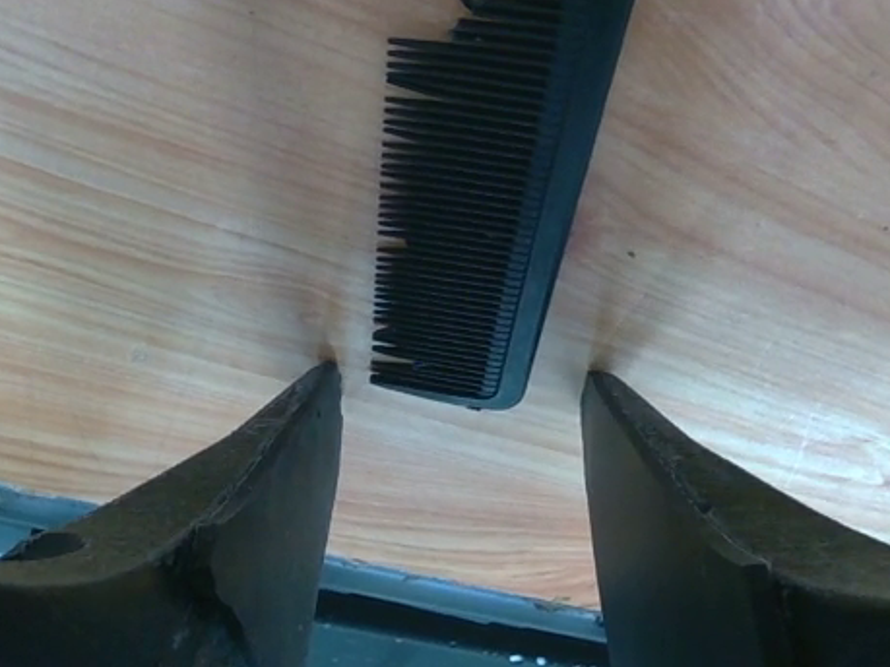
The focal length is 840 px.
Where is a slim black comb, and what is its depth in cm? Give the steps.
Pixel: (505, 148)
Edges: (386, 62), (600, 122)
Size in pixels = √((600 − 386)² + (122 − 62)²) = 222 px
Real size ≈ 2.8 cm
Distance from the camera = focal length × real size / size in pixels = 840 × 2.8 / 222 = 10.6 cm
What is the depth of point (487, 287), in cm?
13.0
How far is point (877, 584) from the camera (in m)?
0.062
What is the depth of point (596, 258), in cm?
12.8
